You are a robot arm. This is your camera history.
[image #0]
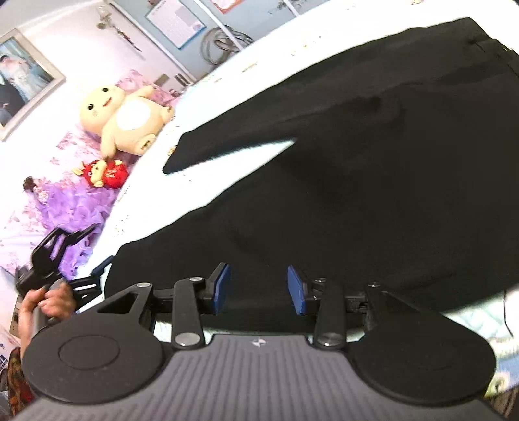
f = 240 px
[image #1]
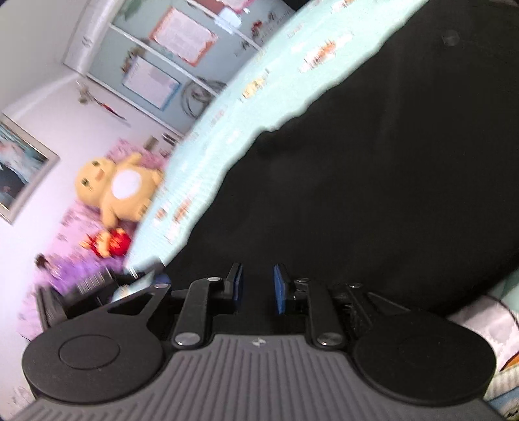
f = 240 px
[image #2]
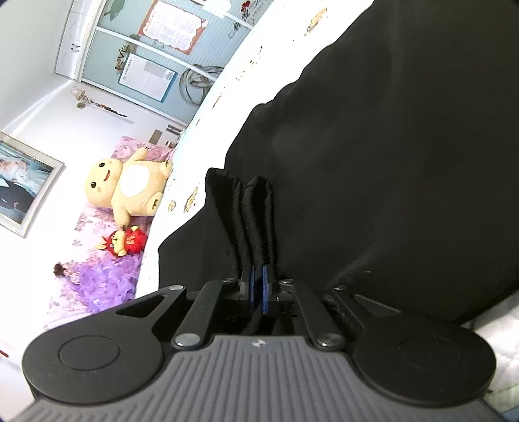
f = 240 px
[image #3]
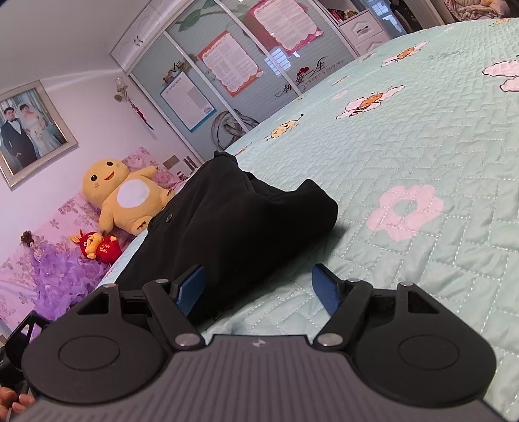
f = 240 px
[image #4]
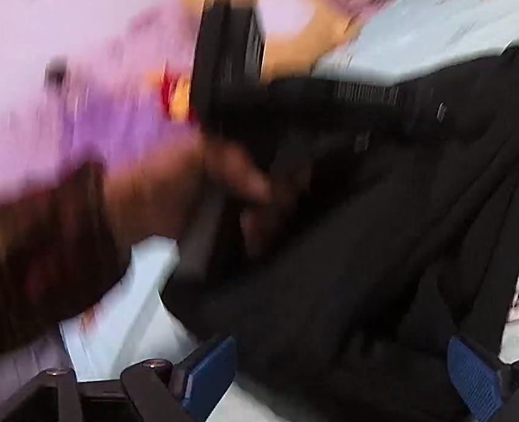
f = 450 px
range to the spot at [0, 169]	4.2 ft.
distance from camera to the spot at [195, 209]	1.1 ft.
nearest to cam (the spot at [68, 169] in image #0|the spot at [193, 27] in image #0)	The spot at [68, 169] in image #0.
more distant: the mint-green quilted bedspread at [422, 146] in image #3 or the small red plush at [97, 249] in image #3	The small red plush.
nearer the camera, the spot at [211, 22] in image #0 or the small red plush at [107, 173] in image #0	The small red plush at [107, 173] in image #0.
